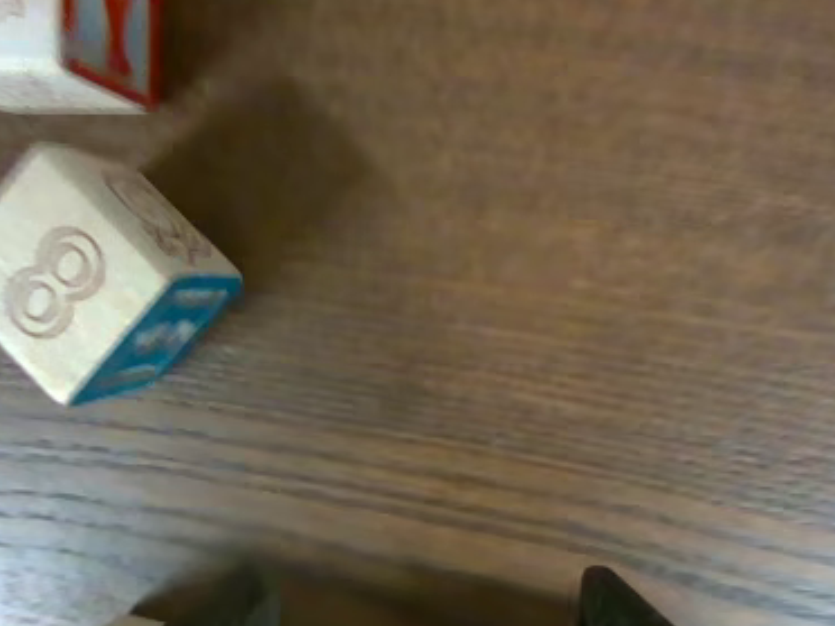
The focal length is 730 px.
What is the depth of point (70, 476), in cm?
15.0
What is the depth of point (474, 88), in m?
0.13
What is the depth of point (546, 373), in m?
0.14
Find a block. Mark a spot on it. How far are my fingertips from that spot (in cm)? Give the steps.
Where the fingertips would meet: at (416, 601), depth ≈ 9.5 cm
Block: at (81, 270), depth ≈ 11.4 cm
Forward = object depth − fingertip depth = 11.4 − 9.5 = 1.9 cm
Right of the fingertips ≈ -5.2 cm
Down from the fingertips ≈ -4.5 cm
Total distance = √(forward² + right² + down²) = √(1.9² + (-5.2)² + (-4.5)²) = 7.1 cm
